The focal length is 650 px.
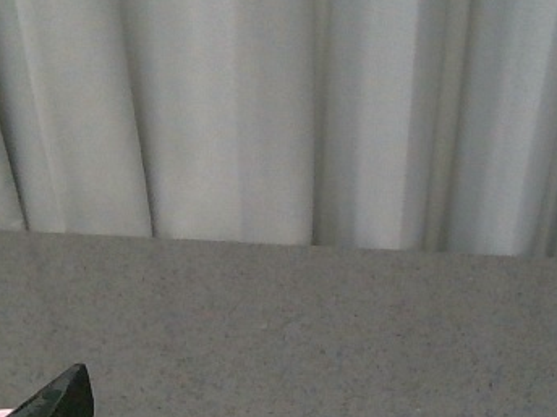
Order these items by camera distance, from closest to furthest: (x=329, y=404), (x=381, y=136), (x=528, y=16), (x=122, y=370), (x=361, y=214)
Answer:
(x=329, y=404) < (x=122, y=370) < (x=528, y=16) < (x=381, y=136) < (x=361, y=214)

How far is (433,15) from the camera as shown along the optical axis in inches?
22.73

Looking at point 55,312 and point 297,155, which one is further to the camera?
point 297,155

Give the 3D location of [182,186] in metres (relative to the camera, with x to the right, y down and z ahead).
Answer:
(-0.101, -0.023, 0.683)

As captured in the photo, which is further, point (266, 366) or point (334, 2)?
point (334, 2)

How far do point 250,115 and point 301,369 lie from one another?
24.7 centimetres

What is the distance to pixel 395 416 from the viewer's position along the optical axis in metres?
0.473

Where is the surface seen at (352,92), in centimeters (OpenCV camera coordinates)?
(7.1, -11.2, 62.8)

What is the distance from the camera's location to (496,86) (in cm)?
62.0

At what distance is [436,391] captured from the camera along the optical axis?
49.4 centimetres

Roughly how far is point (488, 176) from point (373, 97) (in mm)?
152

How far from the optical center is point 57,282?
0.637 m

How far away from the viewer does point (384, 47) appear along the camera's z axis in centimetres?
59.3

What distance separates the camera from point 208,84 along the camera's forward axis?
0.617 m

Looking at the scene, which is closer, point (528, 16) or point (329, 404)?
point (329, 404)

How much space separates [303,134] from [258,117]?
49 mm

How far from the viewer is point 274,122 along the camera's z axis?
0.628m

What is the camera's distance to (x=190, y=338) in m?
0.555

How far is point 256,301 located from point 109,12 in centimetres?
29.6

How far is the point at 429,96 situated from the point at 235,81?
0.606 ft

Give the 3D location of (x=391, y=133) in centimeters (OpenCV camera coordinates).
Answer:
(11.0, -7.3, 63.0)

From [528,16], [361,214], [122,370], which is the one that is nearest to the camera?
[122,370]

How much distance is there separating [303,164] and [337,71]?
9.7 cm
